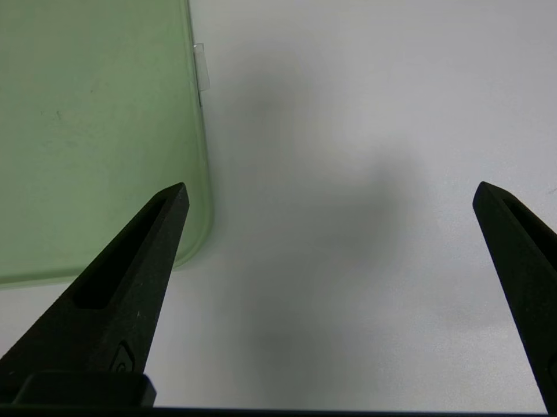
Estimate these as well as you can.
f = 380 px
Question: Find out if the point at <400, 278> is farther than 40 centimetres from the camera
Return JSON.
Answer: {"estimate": false}

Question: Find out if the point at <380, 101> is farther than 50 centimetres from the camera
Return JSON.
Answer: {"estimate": false}

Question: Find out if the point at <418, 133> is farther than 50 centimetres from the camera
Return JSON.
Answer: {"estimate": false}

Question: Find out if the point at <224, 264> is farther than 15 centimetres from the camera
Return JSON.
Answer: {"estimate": true}

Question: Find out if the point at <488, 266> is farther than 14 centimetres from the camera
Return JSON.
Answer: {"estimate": true}

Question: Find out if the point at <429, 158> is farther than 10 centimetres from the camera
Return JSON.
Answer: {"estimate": true}

